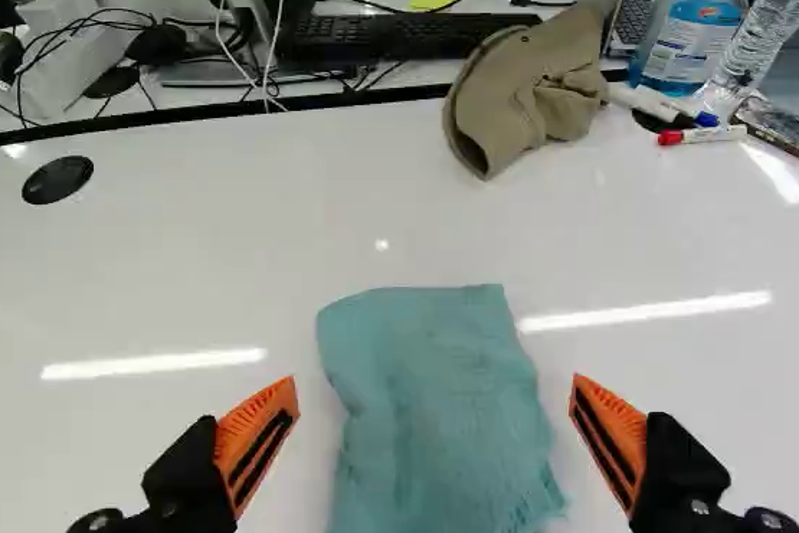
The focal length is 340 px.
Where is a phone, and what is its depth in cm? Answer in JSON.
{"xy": [795, 137], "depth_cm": 45.0}
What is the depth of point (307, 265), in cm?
36.4
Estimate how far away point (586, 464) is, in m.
0.27
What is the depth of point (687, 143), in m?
0.46
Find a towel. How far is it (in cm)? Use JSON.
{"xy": [438, 453], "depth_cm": 24.5}
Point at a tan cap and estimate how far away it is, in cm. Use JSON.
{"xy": [529, 90], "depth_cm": 44.9}
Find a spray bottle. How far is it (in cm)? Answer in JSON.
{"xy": [690, 20], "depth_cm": 43.0}
